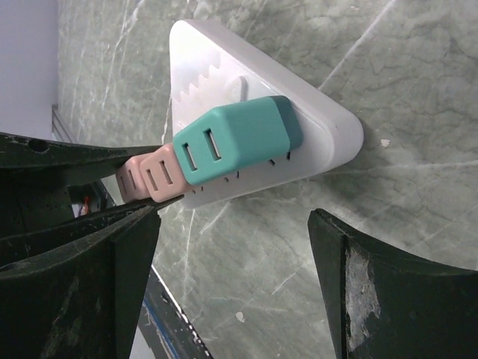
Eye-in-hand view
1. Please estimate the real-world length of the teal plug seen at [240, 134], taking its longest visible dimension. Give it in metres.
0.056 m
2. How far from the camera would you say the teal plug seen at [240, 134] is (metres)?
0.111 m
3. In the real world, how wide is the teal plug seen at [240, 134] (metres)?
0.024 m
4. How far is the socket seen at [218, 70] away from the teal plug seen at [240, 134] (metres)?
0.069 m
